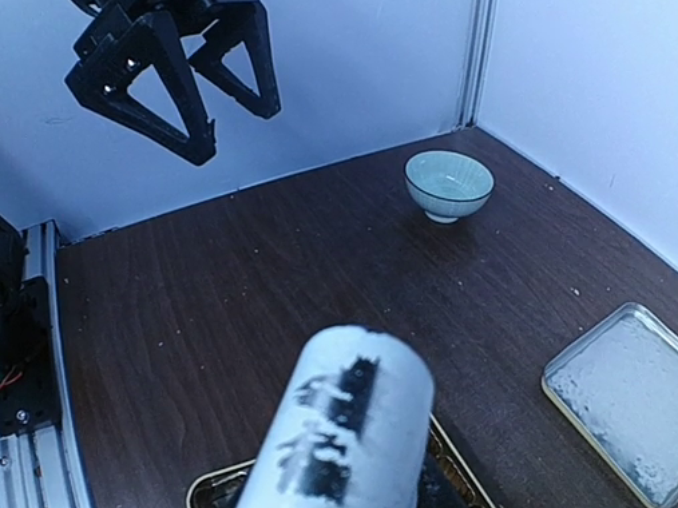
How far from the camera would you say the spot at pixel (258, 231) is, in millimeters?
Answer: Roughly 540 millimeters.
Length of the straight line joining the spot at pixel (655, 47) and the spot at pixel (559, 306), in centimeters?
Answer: The distance is about 36.4 centimeters.
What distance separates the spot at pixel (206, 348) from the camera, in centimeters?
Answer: Somewhere near 41.3 centimeters.
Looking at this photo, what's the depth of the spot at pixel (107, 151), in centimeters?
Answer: 52.7 centimeters from the camera.
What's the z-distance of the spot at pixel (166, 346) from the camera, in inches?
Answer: About 16.2 inches from the camera.
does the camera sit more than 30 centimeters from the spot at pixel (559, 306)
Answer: Yes.
